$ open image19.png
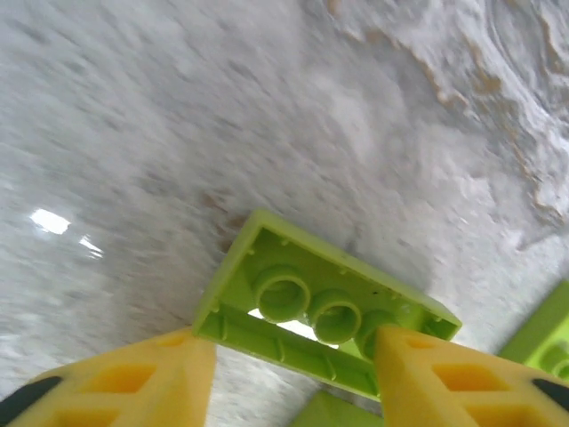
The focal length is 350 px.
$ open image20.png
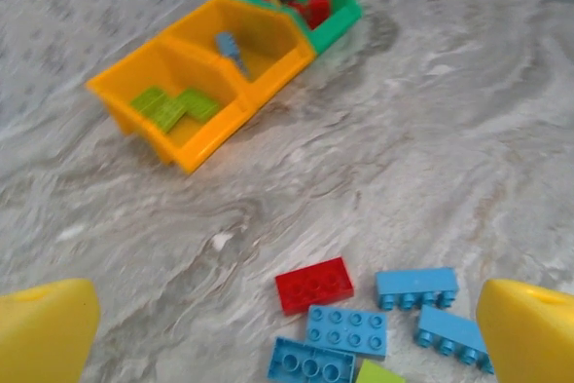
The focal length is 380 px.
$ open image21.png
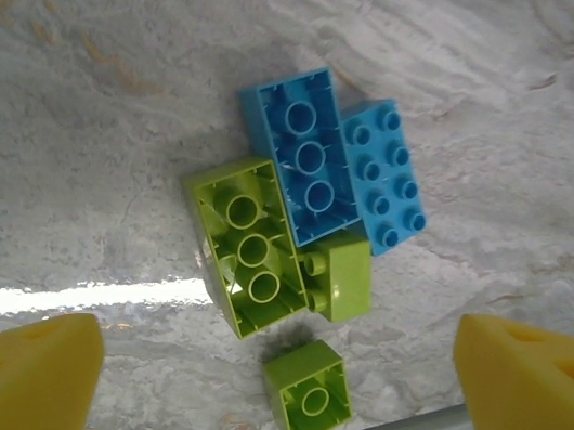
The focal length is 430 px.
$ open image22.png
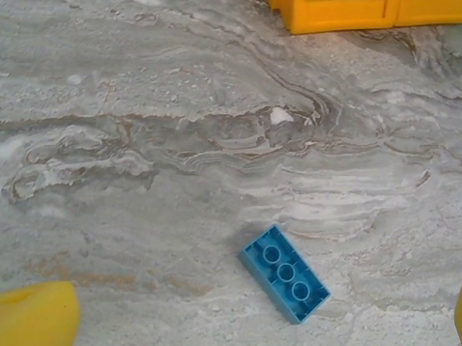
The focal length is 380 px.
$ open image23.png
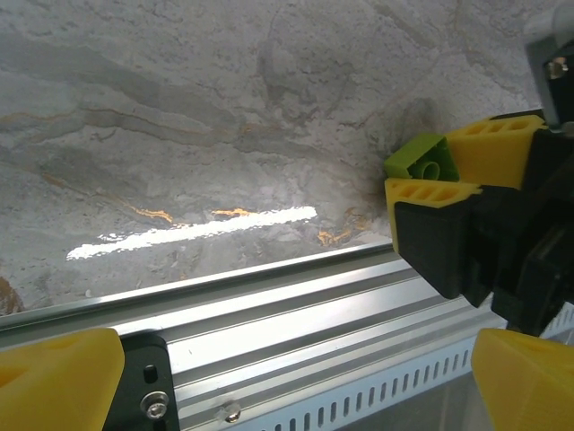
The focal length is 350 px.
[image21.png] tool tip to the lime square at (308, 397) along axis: 5.8 cm
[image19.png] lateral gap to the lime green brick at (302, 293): right: 0.2 cm
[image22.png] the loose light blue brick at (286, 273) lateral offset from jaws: right: 1.6 cm
